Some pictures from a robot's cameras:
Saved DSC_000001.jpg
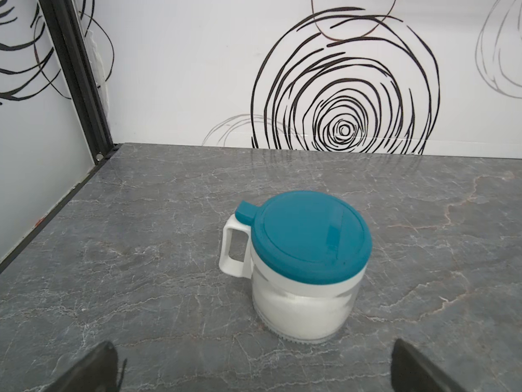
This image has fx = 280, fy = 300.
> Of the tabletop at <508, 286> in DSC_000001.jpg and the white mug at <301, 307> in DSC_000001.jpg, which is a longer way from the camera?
The tabletop, by depth.
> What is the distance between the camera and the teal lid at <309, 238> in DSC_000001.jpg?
Its depth is about 7.6 in.
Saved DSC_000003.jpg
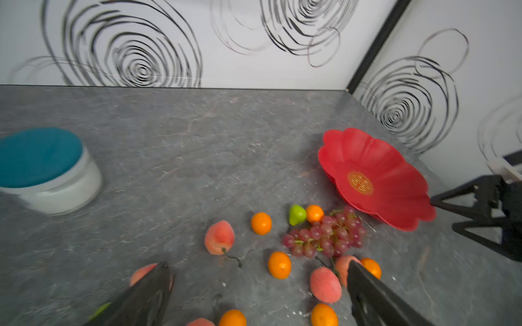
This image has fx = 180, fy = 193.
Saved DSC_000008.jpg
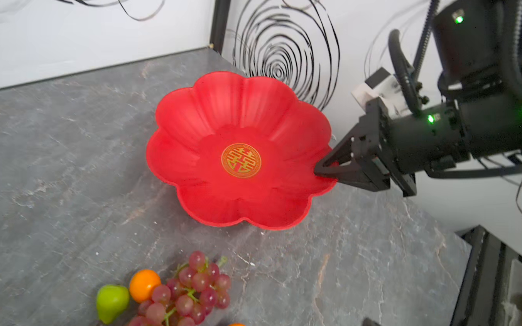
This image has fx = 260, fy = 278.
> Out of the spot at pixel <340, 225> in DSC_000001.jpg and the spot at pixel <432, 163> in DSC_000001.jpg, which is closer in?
The spot at pixel <340, 225> in DSC_000001.jpg, it seems.
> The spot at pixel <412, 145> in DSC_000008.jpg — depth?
10.6 in from the camera.
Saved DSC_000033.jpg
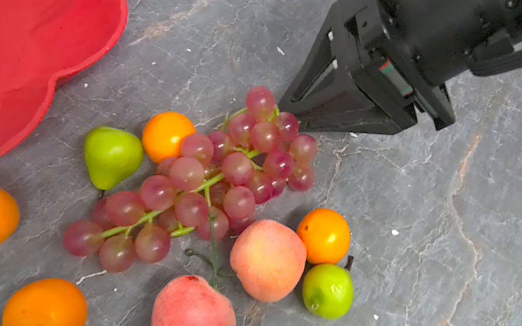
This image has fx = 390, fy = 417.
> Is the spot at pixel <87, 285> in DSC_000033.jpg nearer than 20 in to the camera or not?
yep
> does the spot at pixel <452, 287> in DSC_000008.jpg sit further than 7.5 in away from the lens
yep
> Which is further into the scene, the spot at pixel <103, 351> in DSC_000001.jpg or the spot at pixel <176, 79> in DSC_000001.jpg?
That's the spot at pixel <176, 79> in DSC_000001.jpg.
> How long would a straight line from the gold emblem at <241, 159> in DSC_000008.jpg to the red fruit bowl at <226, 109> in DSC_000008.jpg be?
About 3.4 in apart.
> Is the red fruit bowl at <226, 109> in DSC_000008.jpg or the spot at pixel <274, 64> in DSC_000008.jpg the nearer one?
the red fruit bowl at <226, 109> in DSC_000008.jpg
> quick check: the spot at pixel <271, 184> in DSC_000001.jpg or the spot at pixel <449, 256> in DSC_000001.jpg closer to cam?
Closer: the spot at pixel <449, 256> in DSC_000001.jpg
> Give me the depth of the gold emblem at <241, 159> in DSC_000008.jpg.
Roughly 15.2 in from the viewpoint.
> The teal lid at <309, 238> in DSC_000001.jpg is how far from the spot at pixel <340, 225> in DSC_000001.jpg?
My estimate is 1.1 in.
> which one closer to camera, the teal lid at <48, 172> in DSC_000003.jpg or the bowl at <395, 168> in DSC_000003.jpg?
The teal lid is the nearer one.
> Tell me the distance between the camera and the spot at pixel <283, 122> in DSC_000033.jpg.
About 9.6 in.
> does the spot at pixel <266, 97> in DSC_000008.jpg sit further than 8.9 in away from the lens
yep
